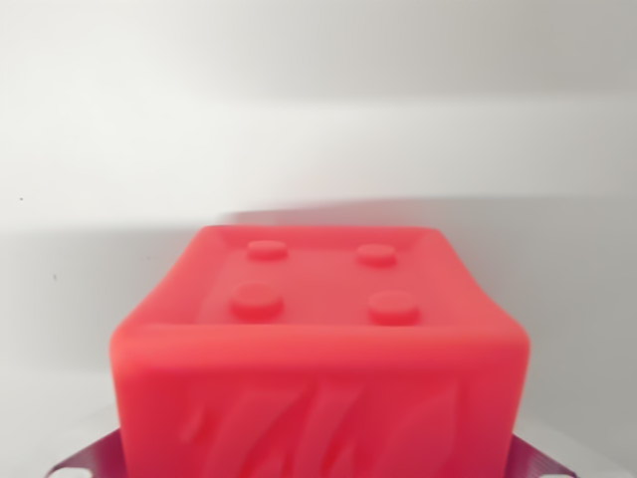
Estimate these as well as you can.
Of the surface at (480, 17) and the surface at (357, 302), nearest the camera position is the surface at (357, 302).
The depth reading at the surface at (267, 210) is 120 millimeters.
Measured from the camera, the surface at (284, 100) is 113 millimeters away.
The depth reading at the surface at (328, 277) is 86 millimeters.
